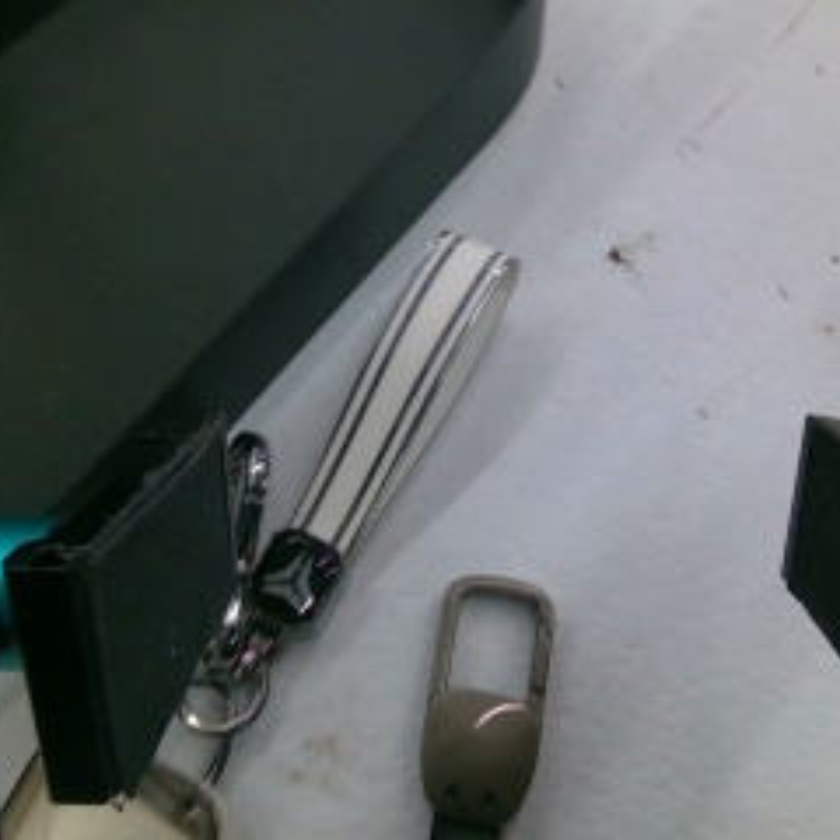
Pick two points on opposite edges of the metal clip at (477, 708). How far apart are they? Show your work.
True size ≈ 2.1 cm
Opposite edges: (430, 702), (544, 718)
Size in pixels = sqrt((544 - 430)^2 + (718 - 702)^2) = 115 px
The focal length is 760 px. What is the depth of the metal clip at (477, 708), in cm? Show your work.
Distance = focal length * true size / size in pixels = 760 * 2.1 / 115 = 13.9 cm
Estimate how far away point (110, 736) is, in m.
0.07
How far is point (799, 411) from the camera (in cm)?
16.6
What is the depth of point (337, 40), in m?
0.21
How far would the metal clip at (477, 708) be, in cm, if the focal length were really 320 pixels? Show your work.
Distance = focal length * true size / size in pixels = 320 * 2.1 / 115 = 5.8 cm
